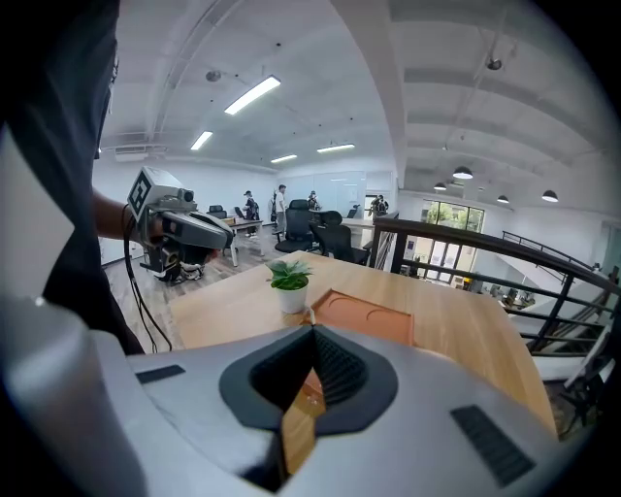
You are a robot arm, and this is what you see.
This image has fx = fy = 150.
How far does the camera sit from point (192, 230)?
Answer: 0.16 m
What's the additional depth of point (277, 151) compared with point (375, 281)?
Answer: 4.71 m
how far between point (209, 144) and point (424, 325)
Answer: 6.43 m
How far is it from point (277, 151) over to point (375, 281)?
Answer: 6.60 m
